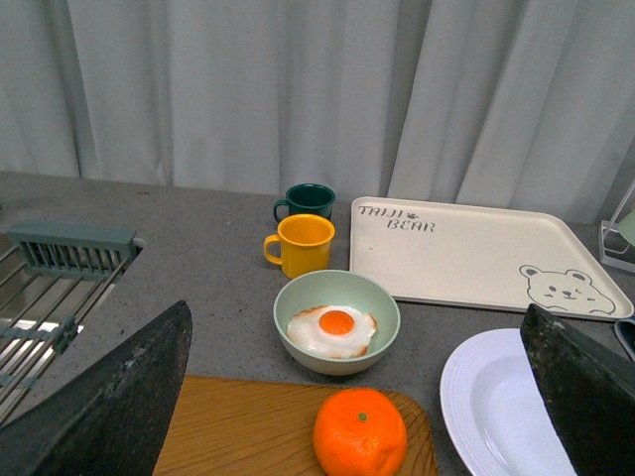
[INFO] forward reach from the fingertips to the orange seen at x=360, y=435: 10.5cm.
[INFO] TCP lateral offset to the plate seen at x=501, y=431: Right 16.4cm.
[INFO] the plate seen at x=501, y=431 ahead of fingertips along the approach axis: 15.3cm.
[INFO] the orange seen at x=360, y=435 alignment move from the gripper's centerline: Right 2.3cm and down 20.6cm.
